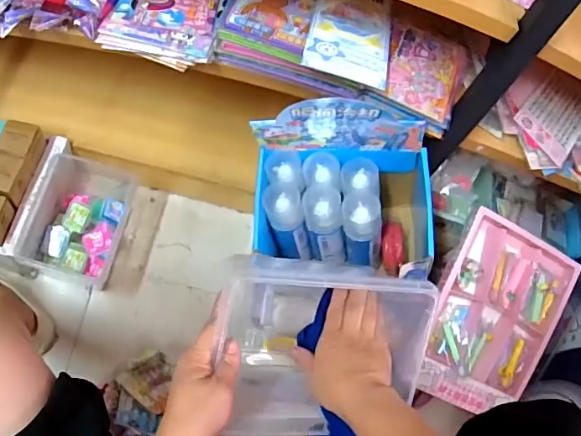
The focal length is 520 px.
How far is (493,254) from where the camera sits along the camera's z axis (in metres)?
0.77

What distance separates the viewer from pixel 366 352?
48.5 centimetres

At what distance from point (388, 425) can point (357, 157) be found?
0.39 metres

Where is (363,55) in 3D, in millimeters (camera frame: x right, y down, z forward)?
(91, -201, 617)

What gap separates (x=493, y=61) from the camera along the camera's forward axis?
1.895 feet

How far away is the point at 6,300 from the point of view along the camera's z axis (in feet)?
2.38

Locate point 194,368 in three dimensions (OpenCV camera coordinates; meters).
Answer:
(-0.078, 0.122, 0.403)

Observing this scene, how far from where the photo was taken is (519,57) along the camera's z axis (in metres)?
0.55

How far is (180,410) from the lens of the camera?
0.37 meters

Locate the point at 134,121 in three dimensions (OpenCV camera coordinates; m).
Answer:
(-0.285, -0.182, 0.916)

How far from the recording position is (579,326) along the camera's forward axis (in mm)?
817

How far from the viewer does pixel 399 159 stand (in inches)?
28.47

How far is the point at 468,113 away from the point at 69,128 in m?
0.68

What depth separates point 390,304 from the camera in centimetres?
81.5
